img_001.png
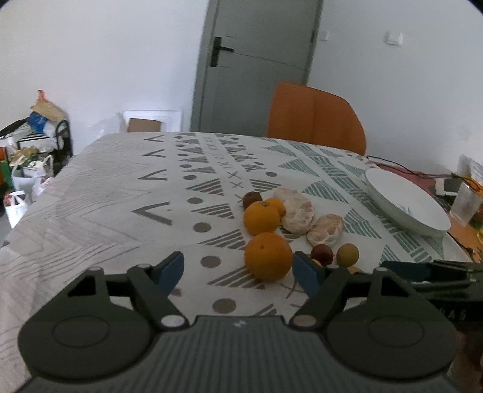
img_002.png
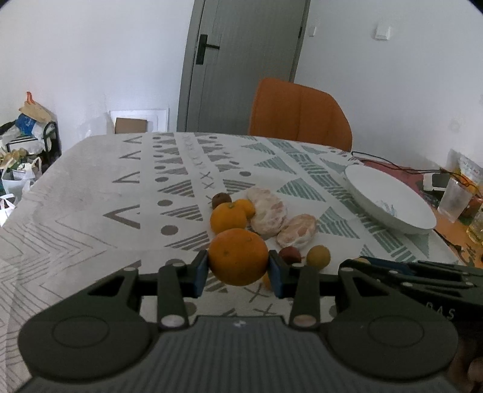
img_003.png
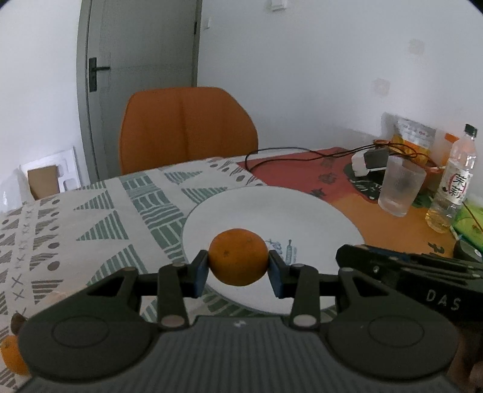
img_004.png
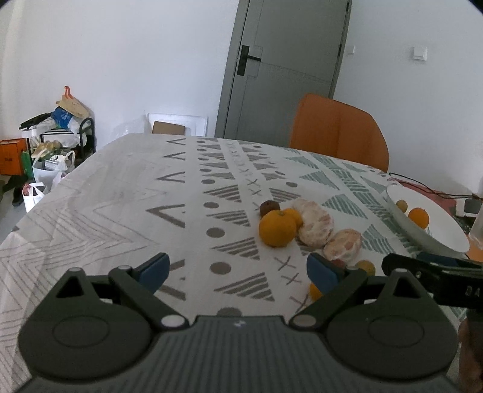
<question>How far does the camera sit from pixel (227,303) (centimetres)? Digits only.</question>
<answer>16.0</answer>
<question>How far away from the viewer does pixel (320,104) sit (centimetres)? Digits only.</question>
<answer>74.4</answer>
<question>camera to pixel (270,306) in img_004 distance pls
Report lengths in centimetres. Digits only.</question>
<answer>16.4</answer>
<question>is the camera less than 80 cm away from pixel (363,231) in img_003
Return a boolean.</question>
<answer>true</answer>
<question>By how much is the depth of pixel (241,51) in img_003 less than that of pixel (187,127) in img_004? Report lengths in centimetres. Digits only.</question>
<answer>54.1</answer>
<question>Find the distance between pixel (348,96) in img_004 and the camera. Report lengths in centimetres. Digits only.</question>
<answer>140.8</answer>
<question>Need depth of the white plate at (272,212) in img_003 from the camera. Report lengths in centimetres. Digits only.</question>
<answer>30.8</answer>
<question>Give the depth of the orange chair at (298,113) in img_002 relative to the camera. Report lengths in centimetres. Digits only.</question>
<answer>83.0</answer>
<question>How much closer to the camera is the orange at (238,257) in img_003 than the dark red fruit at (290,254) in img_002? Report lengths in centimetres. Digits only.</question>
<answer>8.2</answer>
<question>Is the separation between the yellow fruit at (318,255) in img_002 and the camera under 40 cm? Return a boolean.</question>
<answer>true</answer>
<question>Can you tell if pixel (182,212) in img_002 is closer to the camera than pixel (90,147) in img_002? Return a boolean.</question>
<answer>true</answer>
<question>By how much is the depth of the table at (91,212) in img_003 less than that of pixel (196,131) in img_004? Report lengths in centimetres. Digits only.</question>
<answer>132.2</answer>
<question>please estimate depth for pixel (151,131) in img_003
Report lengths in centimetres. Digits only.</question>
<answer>60.9</answer>
